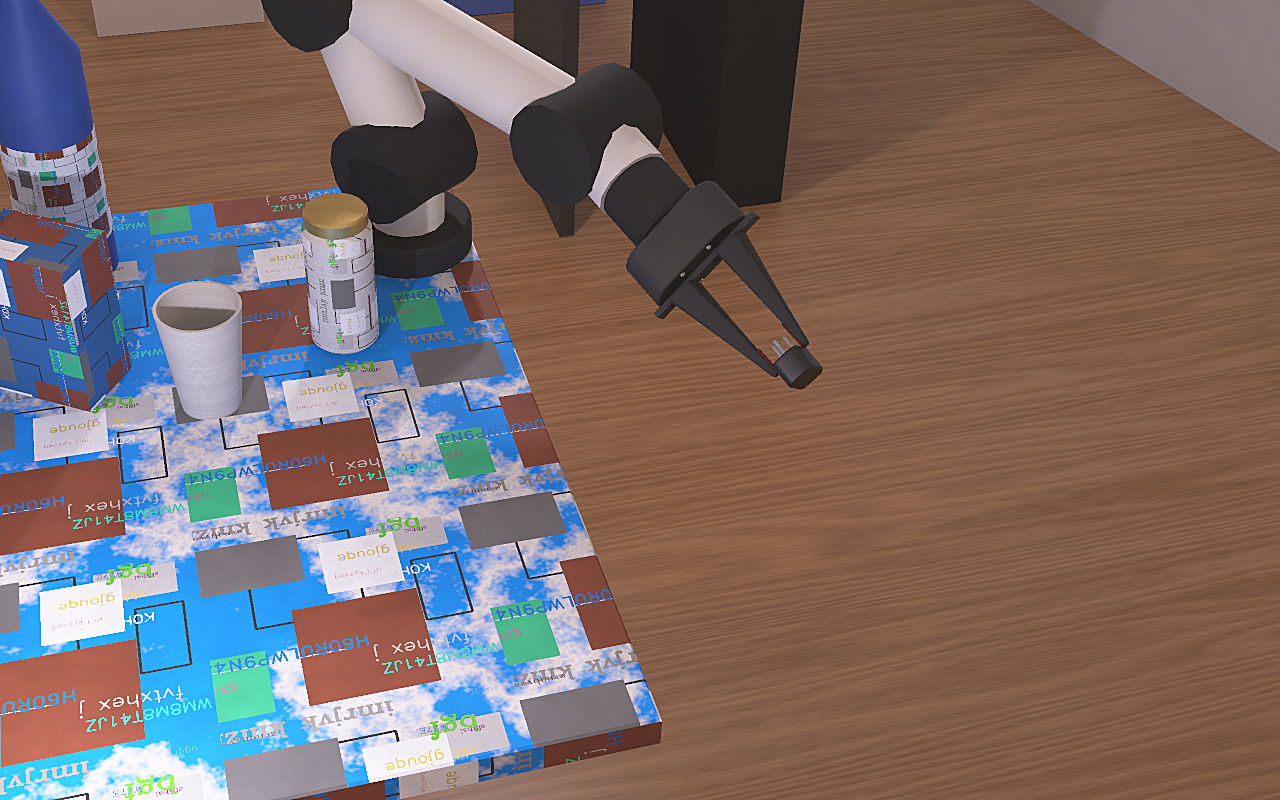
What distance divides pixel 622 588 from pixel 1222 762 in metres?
0.940

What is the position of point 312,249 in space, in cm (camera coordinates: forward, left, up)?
(148.9, 29.4, 13.5)

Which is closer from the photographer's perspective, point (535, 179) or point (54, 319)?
point (54, 319)

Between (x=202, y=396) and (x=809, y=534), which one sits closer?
(x=202, y=396)

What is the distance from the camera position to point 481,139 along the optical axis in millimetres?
3697

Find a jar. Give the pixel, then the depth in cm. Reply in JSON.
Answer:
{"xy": [340, 273], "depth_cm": 149.9}

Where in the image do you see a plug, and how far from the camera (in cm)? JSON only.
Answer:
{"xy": [796, 365], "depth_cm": 142.4}

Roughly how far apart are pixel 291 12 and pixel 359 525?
19.91 inches

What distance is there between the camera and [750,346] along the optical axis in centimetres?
145.8

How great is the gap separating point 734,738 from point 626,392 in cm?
80.8

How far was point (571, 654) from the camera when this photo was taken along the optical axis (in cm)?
129.0

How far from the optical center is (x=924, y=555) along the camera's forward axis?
274.2cm

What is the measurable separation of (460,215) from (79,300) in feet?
1.361

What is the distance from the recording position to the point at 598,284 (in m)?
3.291

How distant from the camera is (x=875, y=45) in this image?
13.547ft

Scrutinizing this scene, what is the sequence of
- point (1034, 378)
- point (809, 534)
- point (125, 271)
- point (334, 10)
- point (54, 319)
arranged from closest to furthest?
point (54, 319)
point (334, 10)
point (125, 271)
point (809, 534)
point (1034, 378)

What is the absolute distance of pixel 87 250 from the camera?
4.651ft

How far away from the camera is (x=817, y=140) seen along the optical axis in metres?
3.760

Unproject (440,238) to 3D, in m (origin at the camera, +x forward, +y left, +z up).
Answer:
(1.659, 0.200, 0.162)
